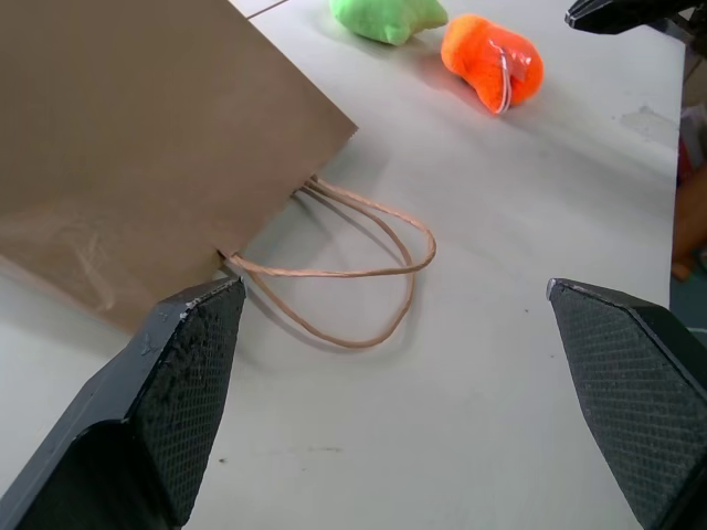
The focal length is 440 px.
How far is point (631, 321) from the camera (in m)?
0.073
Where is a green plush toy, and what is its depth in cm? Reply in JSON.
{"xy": [387, 21], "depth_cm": 37.1}
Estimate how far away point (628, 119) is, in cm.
43.1
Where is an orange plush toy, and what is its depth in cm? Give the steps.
Pixel: (494, 57)
Edge pixels: (453, 20), (529, 95)
Span in pixels = sqrt((529 - 453)^2 + (95 - 20)^2) = 107 px
Real span: about 9.0 cm
Distance = focal length * real span / span in pixels = 440 * 9.0 / 107 = 37.0 cm
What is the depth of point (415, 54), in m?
0.402
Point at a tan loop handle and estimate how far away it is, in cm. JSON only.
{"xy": [313, 187], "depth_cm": 26.4}
